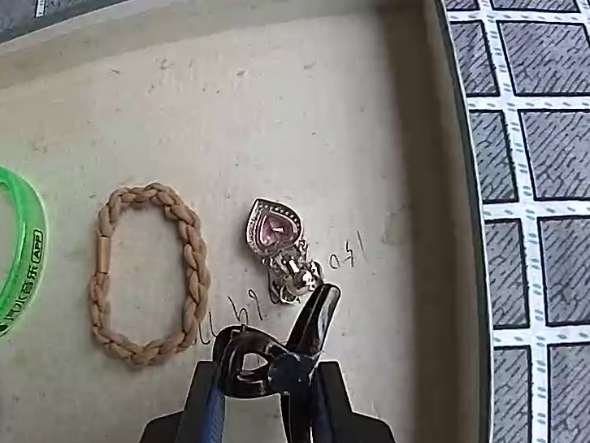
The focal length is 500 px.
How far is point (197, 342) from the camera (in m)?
0.158
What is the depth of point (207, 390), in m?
0.103
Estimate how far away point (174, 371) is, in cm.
15.8
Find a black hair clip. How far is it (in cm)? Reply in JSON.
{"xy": [284, 356], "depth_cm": 11.7}
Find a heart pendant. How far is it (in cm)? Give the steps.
Pixel: (273, 227)
Edge pixels: (257, 260), (304, 237)
Size in the image = sqrt((304 - 257)^2 + (260 - 237)^2) = 52 px
Physical size ≈ 1.6 cm
Depth = focal length * physical size / size in the image = 500 * 1.6 / 52 = 15.4 cm
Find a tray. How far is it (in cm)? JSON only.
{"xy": [147, 23], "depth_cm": 18.3}
